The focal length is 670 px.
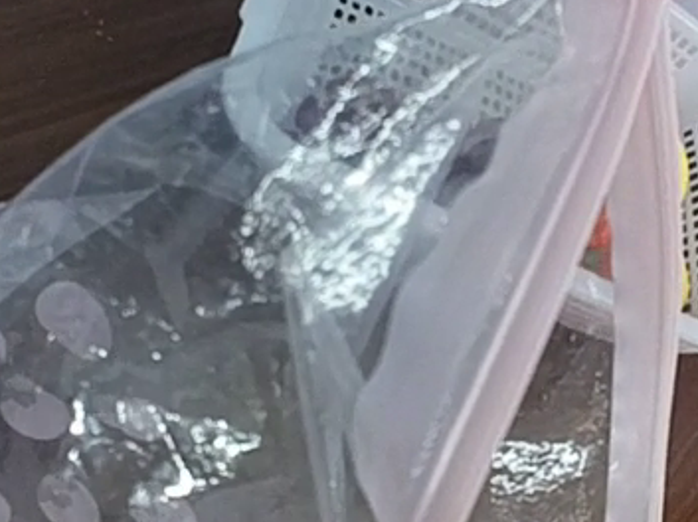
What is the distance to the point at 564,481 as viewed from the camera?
1.027ft

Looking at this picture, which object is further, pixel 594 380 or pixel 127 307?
pixel 594 380

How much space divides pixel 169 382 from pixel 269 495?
6.6 centimetres

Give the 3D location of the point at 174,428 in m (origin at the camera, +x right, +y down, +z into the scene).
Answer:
(-0.076, 0.072, 0.277)

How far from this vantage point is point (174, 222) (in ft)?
1.052

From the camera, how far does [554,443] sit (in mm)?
320

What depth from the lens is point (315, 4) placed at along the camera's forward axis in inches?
15.07

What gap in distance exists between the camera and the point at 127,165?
325 mm

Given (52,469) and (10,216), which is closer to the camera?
(52,469)

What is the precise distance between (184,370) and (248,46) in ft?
0.466

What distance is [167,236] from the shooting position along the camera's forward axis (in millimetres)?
316

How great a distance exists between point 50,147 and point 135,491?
0.172 m

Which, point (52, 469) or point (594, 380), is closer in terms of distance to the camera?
point (52, 469)

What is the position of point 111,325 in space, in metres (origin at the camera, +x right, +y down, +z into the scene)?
(-0.108, 0.029, 0.289)

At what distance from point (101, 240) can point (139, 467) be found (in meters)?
0.108

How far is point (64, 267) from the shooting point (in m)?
0.292

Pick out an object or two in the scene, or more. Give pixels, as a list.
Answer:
- zipper (544, 275)

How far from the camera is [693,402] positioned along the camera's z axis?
0.420 meters
